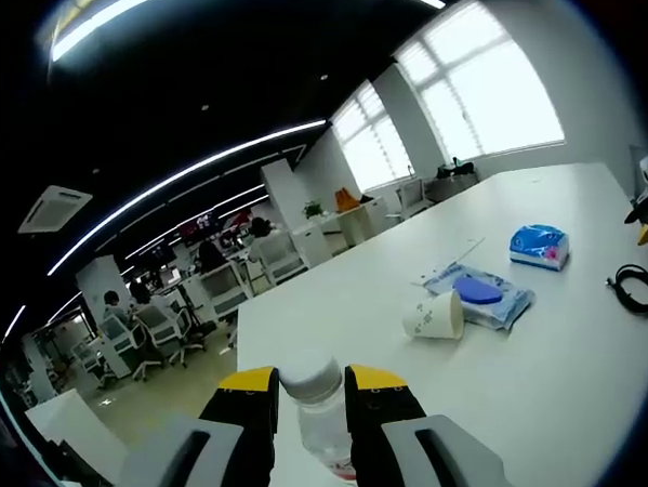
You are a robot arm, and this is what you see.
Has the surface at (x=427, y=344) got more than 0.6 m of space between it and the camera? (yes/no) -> No
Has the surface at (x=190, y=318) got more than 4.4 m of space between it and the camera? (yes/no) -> No
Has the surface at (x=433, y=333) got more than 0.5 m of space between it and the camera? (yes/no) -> No
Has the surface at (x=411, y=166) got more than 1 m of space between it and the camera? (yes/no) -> Yes
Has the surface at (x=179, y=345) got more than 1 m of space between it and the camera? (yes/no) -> Yes
